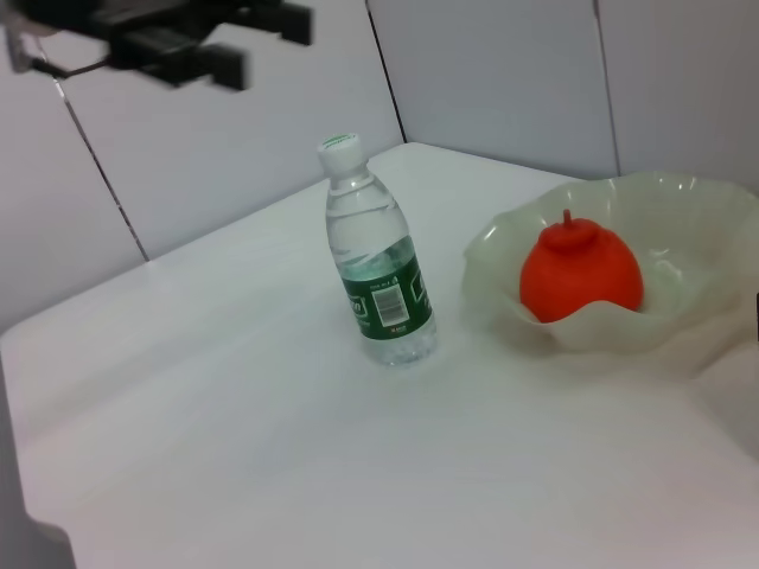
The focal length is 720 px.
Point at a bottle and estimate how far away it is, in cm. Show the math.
Location: (380, 273)
Edge pixels: (335, 137), (410, 362)
Size in the image = √((410 − 335)² + (362 − 137)²) = 237 px
Actual size ≈ 17.9 cm
Distance = focal length × actual size / size in the image = 720 × 17.9 / 237 = 54.4 cm
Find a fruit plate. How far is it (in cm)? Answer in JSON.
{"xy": [663, 199], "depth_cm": 58.2}
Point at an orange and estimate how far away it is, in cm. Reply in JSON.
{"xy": [582, 275], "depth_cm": 51.0}
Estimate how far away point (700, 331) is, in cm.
49.5
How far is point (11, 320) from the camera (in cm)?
86.6
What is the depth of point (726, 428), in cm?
41.4
